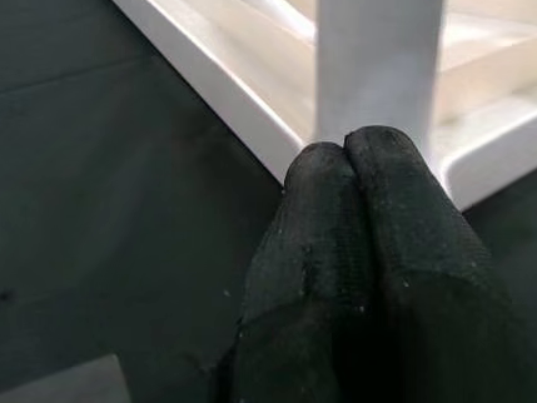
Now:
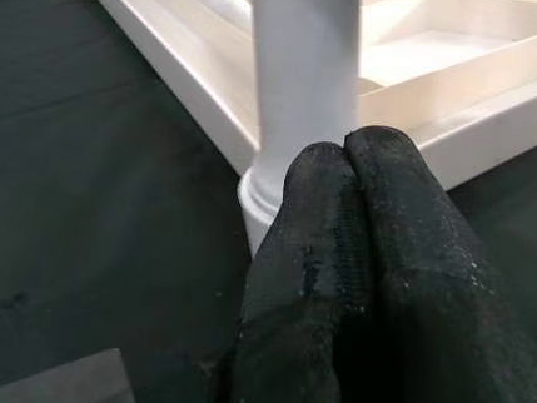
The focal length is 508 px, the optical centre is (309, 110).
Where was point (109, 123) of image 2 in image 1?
[102, 102]
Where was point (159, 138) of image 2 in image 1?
[157, 119]
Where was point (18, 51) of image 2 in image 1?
[2, 25]
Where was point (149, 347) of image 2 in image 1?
[152, 353]
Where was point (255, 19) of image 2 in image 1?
moved
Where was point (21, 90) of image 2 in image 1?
[6, 66]
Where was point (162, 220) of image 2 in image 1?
[162, 210]
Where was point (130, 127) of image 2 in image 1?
[125, 107]
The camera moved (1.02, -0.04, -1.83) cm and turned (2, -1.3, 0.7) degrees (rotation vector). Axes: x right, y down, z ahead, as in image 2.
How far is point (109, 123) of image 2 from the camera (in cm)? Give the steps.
Same point in image 1: (102, 102)
Lens distortion: small
Without the rotation = (102, 102) rotated by (-2, 1.3, -0.7) degrees = (115, 122)
Disparity in x = 115 - 109 = 6 px, too small to triangulate
Depth ≈ 28.5 cm
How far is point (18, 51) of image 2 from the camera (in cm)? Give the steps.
Same point in image 1: (2, 25)
Lens distortion: small
Without the rotation = (2, 25) rotated by (-2, 1.3, -0.7) degrees = (18, 48)
Disparity in y = 48 - 51 = -3 px, too small to triangulate
Depth ≈ 38.3 cm
